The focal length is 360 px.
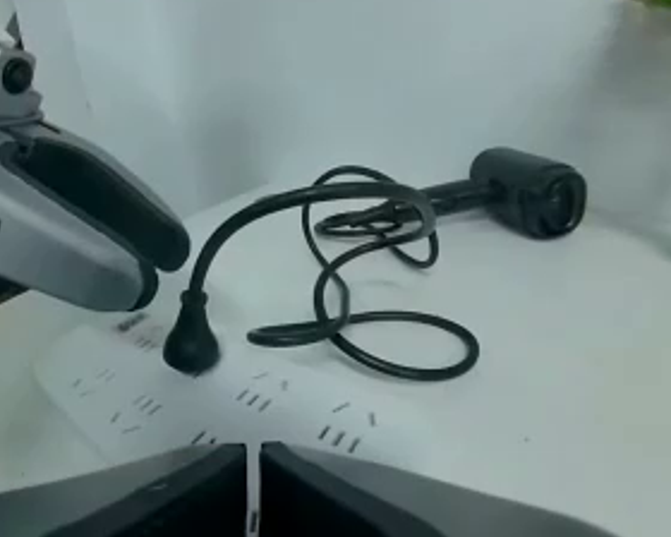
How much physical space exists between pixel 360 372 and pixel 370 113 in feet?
1.381

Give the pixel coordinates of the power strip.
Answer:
(214, 389)

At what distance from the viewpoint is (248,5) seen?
1.752ft

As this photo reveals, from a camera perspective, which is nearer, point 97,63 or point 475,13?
point 475,13

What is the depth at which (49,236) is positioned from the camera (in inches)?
3.81

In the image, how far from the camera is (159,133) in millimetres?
737

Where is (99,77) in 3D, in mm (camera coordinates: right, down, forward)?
(-477, -406, 597)

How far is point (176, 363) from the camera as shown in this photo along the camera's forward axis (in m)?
0.161

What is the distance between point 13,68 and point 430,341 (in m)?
0.275

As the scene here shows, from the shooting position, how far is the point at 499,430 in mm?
168

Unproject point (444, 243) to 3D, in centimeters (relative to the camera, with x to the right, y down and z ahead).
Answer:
(10.9, -2.5, 36.2)

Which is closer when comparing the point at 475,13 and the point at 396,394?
the point at 396,394

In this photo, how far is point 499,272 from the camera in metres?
0.303

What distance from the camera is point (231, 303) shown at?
11.54 inches

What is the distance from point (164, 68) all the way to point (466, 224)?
29.10 inches

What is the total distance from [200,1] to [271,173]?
1.253 ft

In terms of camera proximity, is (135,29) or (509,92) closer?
(509,92)

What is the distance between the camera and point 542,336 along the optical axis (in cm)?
22.6
